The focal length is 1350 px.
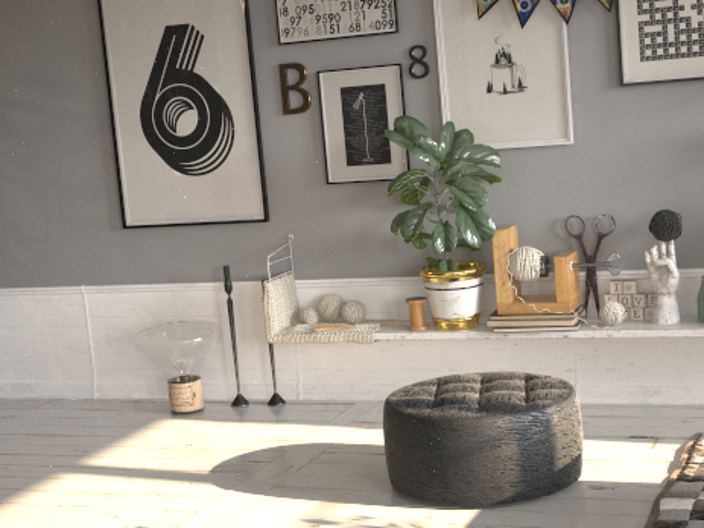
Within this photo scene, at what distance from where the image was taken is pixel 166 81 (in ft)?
21.6

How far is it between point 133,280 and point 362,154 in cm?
144

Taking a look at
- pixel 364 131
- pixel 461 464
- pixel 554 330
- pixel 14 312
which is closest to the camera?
pixel 461 464

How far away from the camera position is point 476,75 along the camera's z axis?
599 centimetres

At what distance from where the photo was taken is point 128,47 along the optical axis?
21.7ft

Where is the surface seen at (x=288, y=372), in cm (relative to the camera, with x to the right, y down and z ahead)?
(-31, 53, 660)

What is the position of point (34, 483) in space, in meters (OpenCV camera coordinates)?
(-1.31, 0.90, 5.52)

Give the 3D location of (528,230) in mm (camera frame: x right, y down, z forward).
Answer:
(790, -149, 6045)

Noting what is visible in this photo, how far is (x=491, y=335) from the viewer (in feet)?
19.2

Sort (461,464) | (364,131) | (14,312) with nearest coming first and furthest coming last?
(461,464), (364,131), (14,312)

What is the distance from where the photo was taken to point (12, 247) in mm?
7092

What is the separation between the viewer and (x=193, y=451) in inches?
228

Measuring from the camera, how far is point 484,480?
15.3ft

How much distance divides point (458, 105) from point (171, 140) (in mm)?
1484

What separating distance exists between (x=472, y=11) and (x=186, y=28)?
56.3 inches

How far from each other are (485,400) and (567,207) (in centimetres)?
141

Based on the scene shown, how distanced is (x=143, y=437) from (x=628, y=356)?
2212mm

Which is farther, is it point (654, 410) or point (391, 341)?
point (391, 341)

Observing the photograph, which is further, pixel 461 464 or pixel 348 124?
pixel 348 124

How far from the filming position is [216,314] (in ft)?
22.0

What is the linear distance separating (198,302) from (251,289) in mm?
308

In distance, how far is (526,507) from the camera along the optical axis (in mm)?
4686

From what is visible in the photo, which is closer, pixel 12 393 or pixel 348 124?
pixel 348 124
